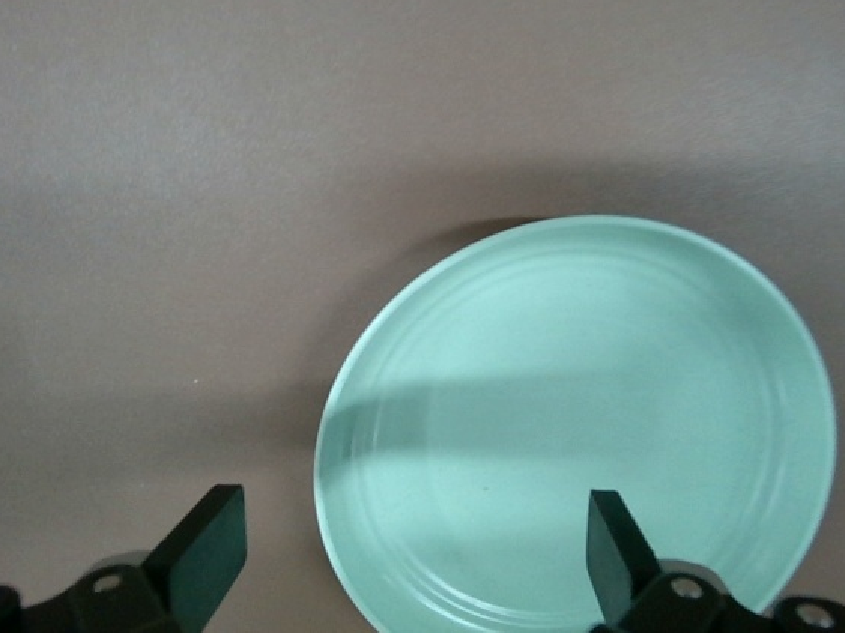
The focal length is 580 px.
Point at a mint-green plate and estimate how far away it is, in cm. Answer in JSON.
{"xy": [600, 388], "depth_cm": 23.6}
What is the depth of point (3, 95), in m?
0.203
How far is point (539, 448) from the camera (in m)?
0.240
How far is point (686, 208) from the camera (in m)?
0.228
